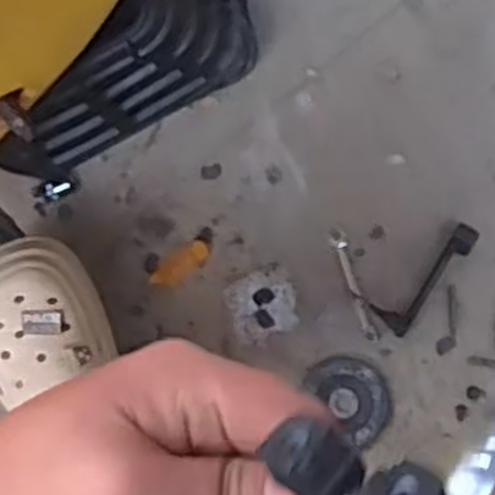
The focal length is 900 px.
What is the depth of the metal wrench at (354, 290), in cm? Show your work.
Edges: (334, 231), (375, 341)
True size parallel to the image plane: about 11.5 cm
Apparent size = sqrt((375 - 334)^2 + (341 - 231)^2) = 117 px
Distance = focal length * true size / apparent size = 900 * 11.5 / 117 = 88.5 cm
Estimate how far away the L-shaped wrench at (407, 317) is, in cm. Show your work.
Edges: (383, 323), (478, 232)
True size parallel to the image plane: about 12.7 cm
Apparent size = sqrt((478 - 383)^2 + (323 - 232)^2) = 132 px
Distance = focal length * true size / apparent size = 900 * 12.7 / 132 = 86.6 cm
